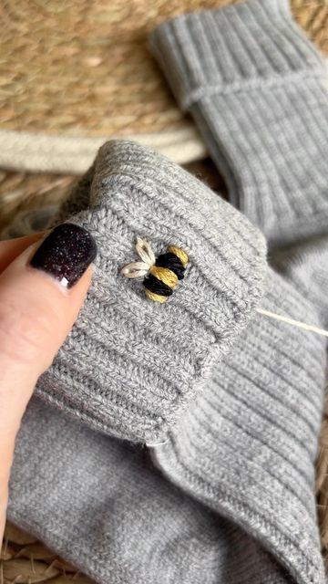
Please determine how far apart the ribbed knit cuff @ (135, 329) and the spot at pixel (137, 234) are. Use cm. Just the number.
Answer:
2.3
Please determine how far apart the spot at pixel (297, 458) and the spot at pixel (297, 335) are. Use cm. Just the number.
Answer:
3.8
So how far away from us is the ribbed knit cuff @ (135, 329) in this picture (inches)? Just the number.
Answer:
9.1
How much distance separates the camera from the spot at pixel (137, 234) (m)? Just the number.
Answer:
0.226
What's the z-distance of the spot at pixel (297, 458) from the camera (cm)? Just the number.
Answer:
27.0
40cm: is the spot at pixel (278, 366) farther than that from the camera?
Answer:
No.
